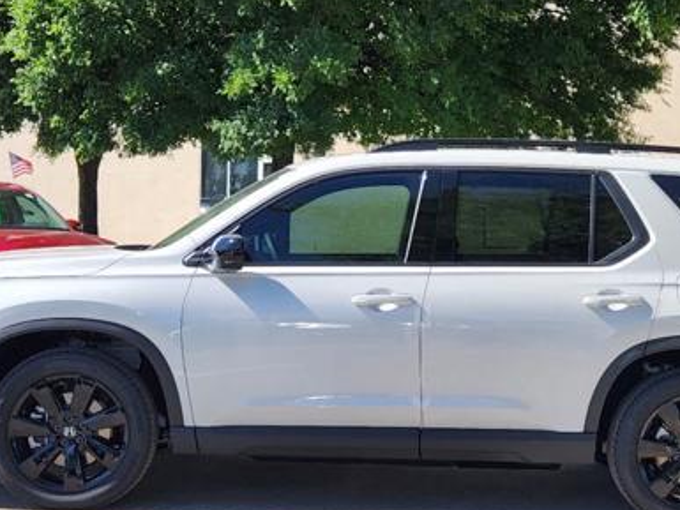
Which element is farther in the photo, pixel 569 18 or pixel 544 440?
pixel 569 18

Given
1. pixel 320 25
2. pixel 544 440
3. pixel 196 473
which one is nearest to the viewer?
pixel 544 440

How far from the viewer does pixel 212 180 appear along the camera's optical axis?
2645cm

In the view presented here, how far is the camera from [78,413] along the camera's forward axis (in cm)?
600

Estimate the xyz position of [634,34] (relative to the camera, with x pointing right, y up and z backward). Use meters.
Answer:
(3.38, 2.53, -13.71)

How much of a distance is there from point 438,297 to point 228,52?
25.0 feet

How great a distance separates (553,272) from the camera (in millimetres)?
5799

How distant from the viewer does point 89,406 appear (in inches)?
237

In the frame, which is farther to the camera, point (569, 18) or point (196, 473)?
point (569, 18)

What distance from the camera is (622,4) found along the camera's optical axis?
13.2 metres

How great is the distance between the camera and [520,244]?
5.90 meters

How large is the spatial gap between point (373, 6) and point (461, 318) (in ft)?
23.0

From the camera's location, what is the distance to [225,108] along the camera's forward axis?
13.4m

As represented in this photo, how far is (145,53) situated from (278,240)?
8.21 metres

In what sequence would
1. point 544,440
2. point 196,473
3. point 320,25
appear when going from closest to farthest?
point 544,440
point 196,473
point 320,25

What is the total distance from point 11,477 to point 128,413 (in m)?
0.66

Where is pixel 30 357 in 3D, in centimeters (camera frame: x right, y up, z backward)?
(-154, -51, -603)

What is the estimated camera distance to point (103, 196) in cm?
2828

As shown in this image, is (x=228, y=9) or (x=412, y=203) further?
(x=228, y=9)

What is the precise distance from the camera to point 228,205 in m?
6.21

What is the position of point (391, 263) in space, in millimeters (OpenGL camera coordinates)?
(252, -44, -5881)

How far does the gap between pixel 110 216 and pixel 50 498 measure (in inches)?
891

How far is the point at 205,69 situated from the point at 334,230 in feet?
25.7
